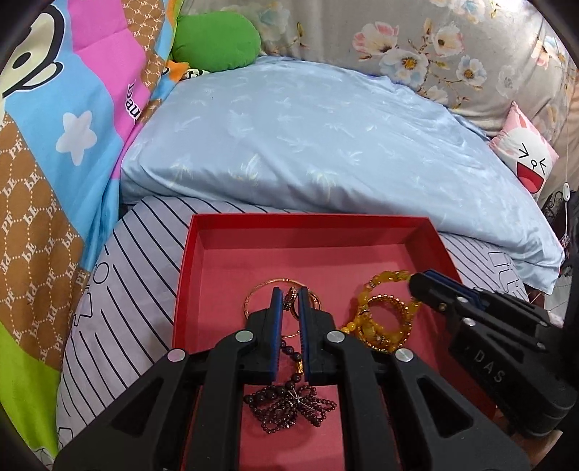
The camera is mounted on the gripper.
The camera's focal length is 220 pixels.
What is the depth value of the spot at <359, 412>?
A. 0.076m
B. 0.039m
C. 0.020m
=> B
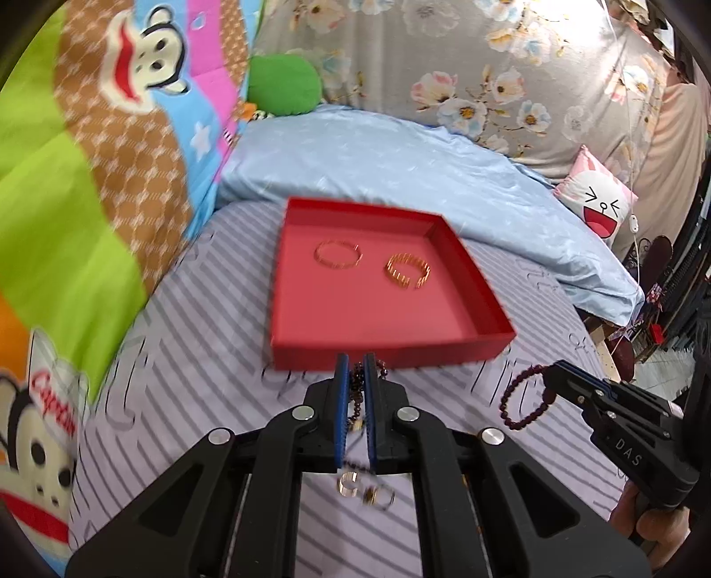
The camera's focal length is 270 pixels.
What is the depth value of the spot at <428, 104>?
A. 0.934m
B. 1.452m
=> A
